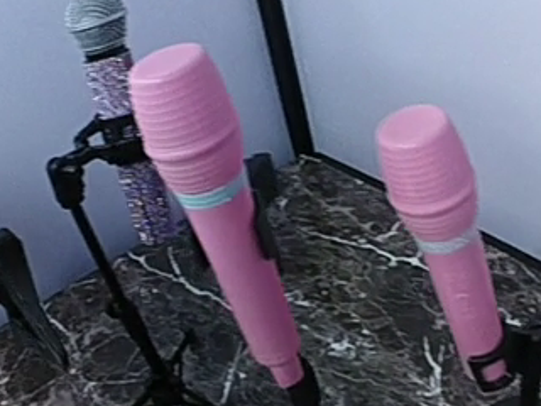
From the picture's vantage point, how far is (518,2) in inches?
21.00

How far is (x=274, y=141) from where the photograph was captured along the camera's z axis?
1.040m

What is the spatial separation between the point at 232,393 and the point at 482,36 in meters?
0.479

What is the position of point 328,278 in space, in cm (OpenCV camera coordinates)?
(7.3, 9.4, 72.1)

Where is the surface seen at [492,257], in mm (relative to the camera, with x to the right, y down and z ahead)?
(274, 65, 677)

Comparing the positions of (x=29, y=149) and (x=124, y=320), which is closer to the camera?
(x=124, y=320)

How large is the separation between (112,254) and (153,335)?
0.851ft

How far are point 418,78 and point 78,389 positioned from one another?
577 mm

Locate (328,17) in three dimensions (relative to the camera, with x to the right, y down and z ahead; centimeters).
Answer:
(8.3, -27.5, 82.8)

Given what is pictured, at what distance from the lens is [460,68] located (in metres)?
0.652

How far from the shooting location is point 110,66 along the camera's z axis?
1.497ft

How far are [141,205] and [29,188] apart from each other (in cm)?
39.0

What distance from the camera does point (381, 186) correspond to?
0.872 meters

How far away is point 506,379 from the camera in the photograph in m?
0.354

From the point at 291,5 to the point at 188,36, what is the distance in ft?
0.557

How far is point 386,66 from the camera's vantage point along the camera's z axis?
76.9cm

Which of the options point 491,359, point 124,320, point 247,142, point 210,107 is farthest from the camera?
point 247,142

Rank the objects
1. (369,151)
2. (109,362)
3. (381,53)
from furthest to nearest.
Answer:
1. (369,151)
2. (381,53)
3. (109,362)

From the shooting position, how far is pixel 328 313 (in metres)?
0.666

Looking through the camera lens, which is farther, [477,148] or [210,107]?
[477,148]

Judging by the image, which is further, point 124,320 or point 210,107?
point 124,320

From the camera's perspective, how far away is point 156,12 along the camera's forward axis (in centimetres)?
83.8

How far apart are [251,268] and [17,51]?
0.615 m
